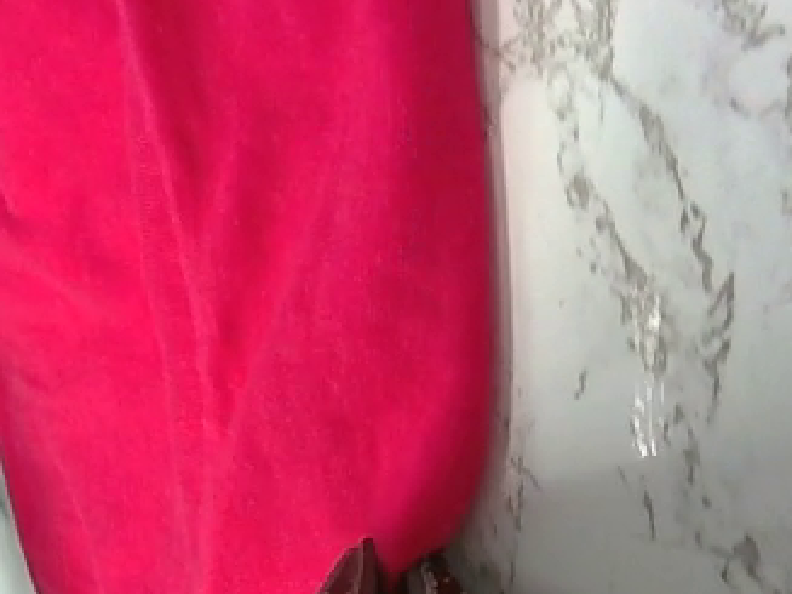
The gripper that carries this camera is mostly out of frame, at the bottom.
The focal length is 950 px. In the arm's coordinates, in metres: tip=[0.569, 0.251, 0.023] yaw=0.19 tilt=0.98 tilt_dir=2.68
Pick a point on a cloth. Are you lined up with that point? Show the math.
Cloth: pixel (182, 78)
Where the gripper would land, going straight down: (419, 561)
Gap right in the picture ≈ -0.048 m
Gap up in the picture ≈ 0.074 m
Picture right, in the arm's axes = (cos(yaw), sin(yaw)) = (cos(0.19), sin(0.19)) = (0.982, 0.189)
Picture up, in the arm's axes = (-sin(yaw), cos(yaw)) = (-0.189, 0.982)
Move = gap right · picture right + gap up · picture up = -0.048 · (0.982, 0.189) + 0.074 · (-0.189, 0.982) = (-0.061, 0.064) m
Target = tip + move = (0.569, 0.251) + (-0.061, 0.064) = (0.508, 0.315) m
Length of the move = √((-0.061)² + 0.064²) = 0.088 m
Lined up (within 0.02 m)? 0.088 ≥ 0.02, so no
